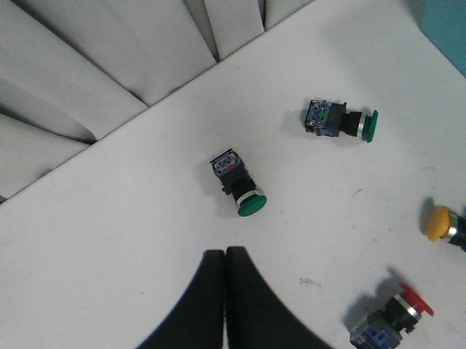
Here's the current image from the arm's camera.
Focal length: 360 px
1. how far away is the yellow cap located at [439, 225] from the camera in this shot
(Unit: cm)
Roughly 36 centimeters.
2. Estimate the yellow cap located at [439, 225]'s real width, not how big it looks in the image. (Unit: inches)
I'd estimate 1 inch.
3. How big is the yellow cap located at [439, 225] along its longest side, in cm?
3 centimeters.
